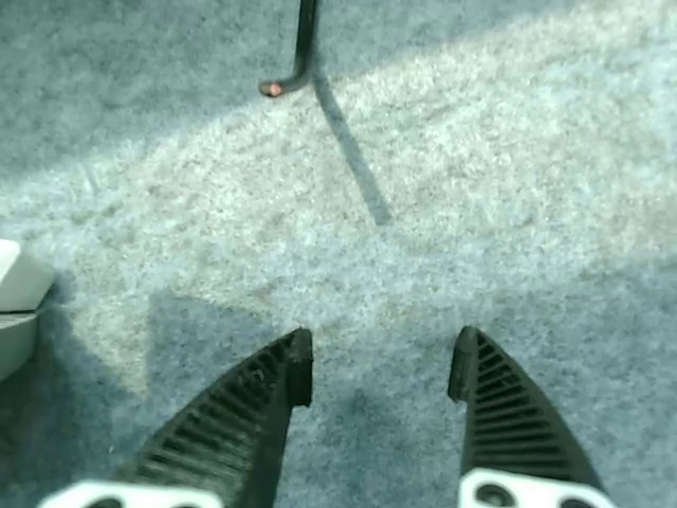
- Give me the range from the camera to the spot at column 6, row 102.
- 16.4 cm
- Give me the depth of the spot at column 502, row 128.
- 14.5 cm
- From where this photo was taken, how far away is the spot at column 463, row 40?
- 15.4 cm
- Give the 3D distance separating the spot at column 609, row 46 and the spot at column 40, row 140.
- 18.6 cm
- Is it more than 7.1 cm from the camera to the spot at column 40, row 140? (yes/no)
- yes
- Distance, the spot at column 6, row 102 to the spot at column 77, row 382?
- 10.2 cm
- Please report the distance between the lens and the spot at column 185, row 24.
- 16.5 cm
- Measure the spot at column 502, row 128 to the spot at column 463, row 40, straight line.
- 3.3 cm
